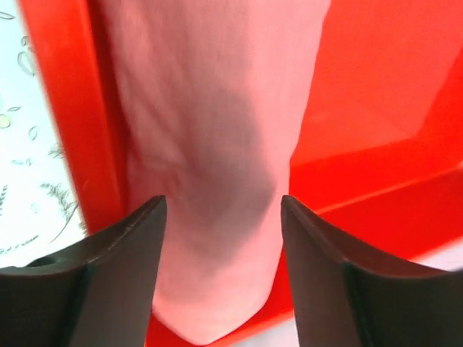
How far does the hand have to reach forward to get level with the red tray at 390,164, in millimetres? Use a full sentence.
Along the gripper's pointing direction, the red tray at 390,164 lies ahead of the fingertips by 120 millimetres.
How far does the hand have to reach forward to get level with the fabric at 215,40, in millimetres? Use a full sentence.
Along the gripper's pointing direction, the fabric at 215,40 lies ahead of the fingertips by 21 millimetres.
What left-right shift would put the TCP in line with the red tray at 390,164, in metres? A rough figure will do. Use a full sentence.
Laterally, the red tray at 390,164 lies away from the gripper tips by 0.16 metres to the right.
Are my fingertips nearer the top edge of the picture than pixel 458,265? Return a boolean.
True.
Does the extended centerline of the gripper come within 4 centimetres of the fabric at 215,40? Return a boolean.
False
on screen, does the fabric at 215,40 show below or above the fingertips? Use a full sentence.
The fabric at 215,40 appears above the fingertips in the camera image.
